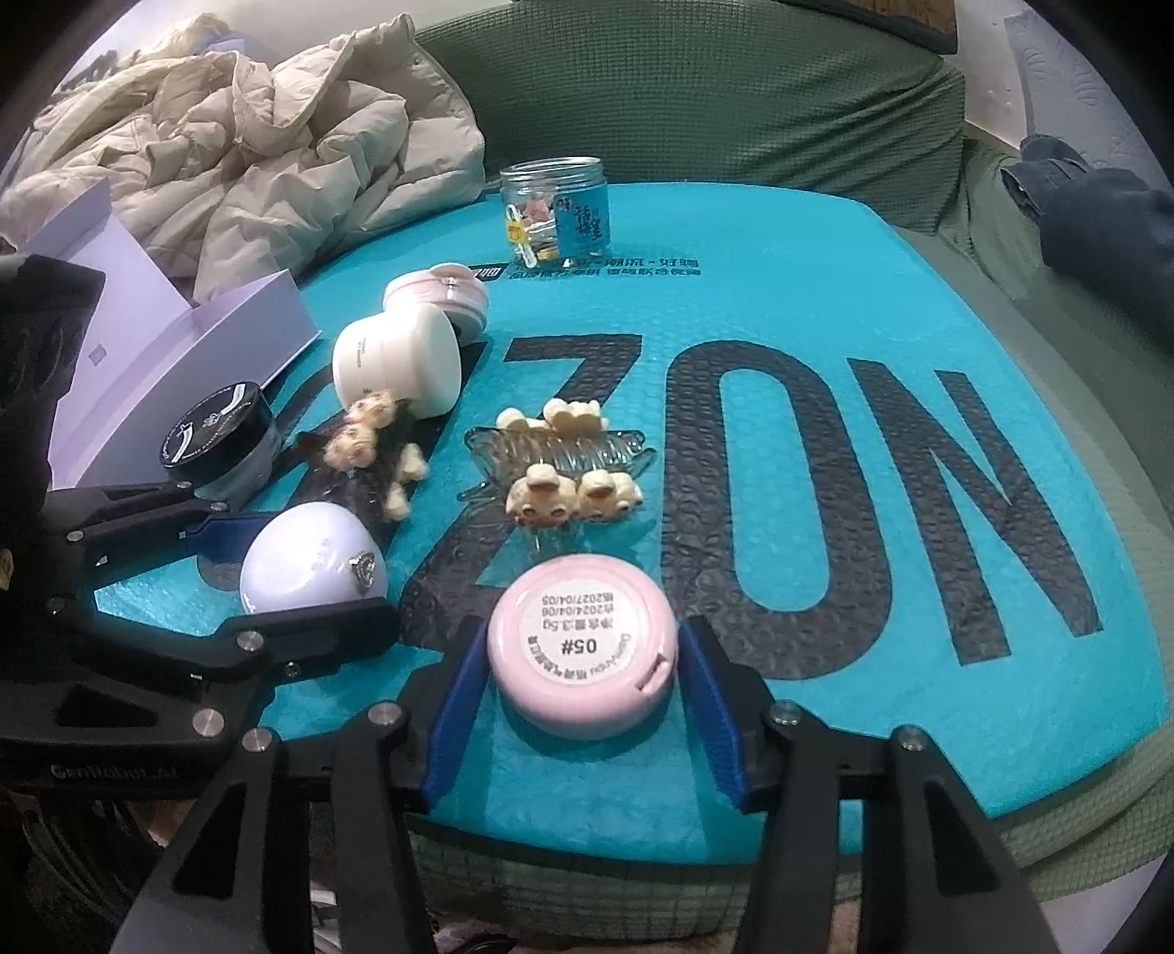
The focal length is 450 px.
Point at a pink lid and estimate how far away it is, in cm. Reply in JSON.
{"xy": [585, 634], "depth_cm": 9.6}
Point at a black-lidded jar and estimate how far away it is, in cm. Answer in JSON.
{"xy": [226, 442], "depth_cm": 15.2}
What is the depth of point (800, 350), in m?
0.21
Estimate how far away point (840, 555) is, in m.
0.13
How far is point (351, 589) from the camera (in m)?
0.11
